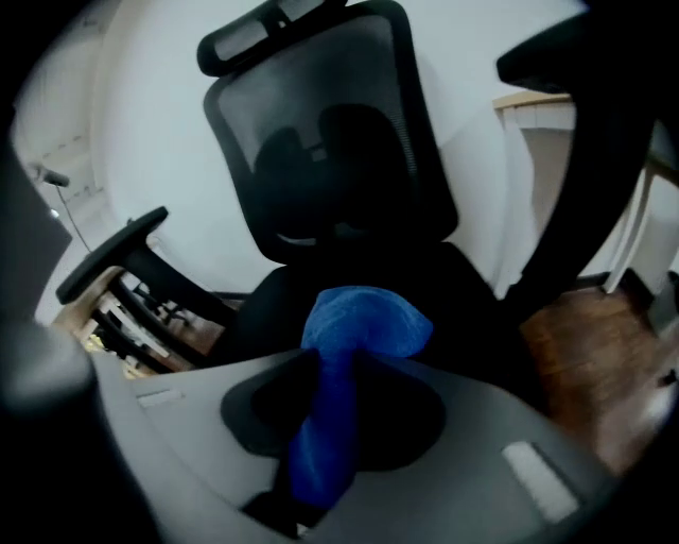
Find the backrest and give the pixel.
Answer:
[330, 139]

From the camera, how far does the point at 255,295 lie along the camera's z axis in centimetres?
35.0
